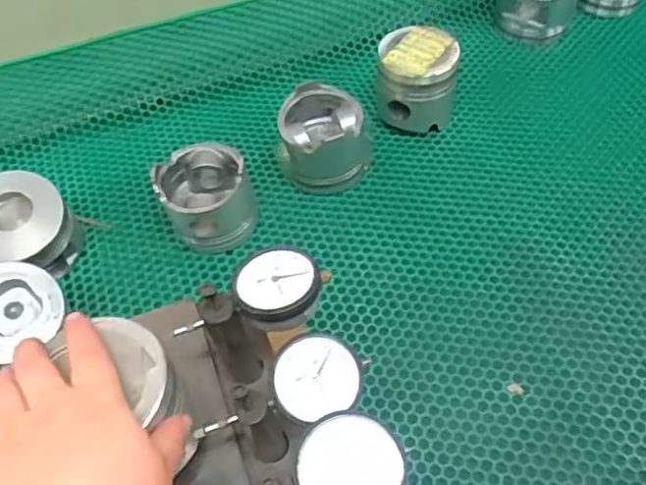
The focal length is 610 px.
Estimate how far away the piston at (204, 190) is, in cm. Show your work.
Edges: (184, 147), (234, 247)
Physical span ≈ 12.1 cm
Span in the image = √((234 − 184)² + (247 − 147)²) = 112 px
Depth = focal length × physical span ÷ span in the image = 610 × 12.1 ÷ 112 = 65.9 cm
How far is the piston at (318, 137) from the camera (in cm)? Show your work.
Edges: (322, 83), (322, 194)
Physical span ≈ 12.6 cm
Span in the image = 194 − 83 = 111 px
Depth = focal length × physical span ÷ span in the image = 610 × 12.6 ÷ 111 = 69.2 cm
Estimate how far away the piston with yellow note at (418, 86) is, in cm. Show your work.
Edges: (418, 25), (418, 134)
Physical span ≈ 13.0 cm
Span in the image = 134 − 25 = 109 px
Depth = focal length × physical span ÷ span in the image = 610 × 13.0 ÷ 109 = 72.8 cm
